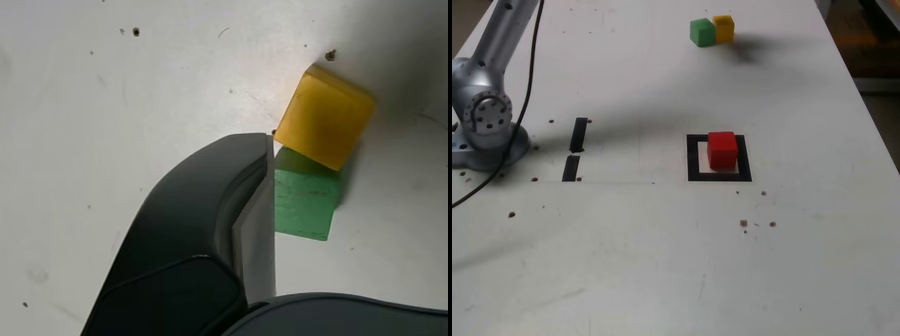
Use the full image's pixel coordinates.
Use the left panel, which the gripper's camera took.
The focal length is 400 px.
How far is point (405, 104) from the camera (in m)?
0.236
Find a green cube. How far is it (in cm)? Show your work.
Position in the image: (305, 203)
Opposite edges: (296, 235), (311, 161)
Apparent size = sqrt((311 - 296)^2 + (235 - 161)^2) = 76 px
Physical size ≈ 4.5 cm
Depth = focal length * physical size / apparent size = 400 * 4.5 / 76 = 23.7 cm
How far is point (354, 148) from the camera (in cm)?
25.2
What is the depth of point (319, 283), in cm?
29.2
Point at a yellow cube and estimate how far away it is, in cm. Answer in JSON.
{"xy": [326, 116], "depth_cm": 21.1}
